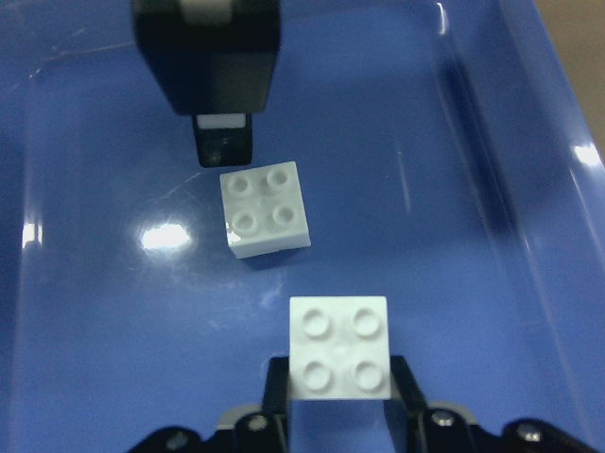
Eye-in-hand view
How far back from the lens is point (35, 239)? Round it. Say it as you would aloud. Twenty centimetres
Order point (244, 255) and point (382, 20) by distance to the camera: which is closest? Point (244, 255)
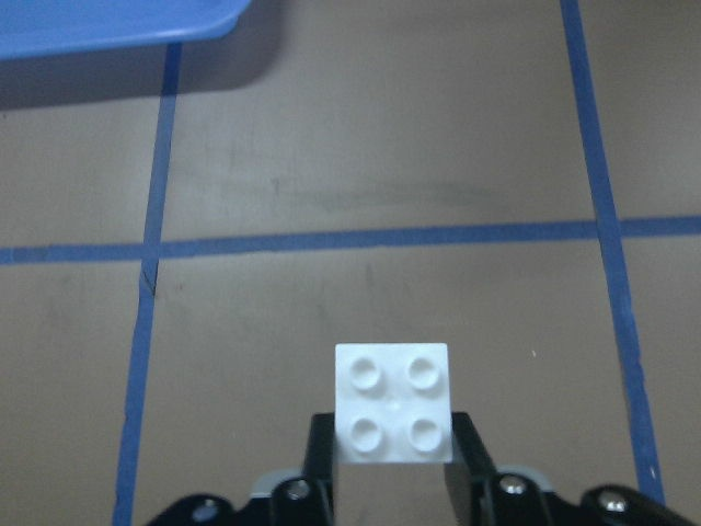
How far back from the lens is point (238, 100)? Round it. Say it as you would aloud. Thirty centimetres
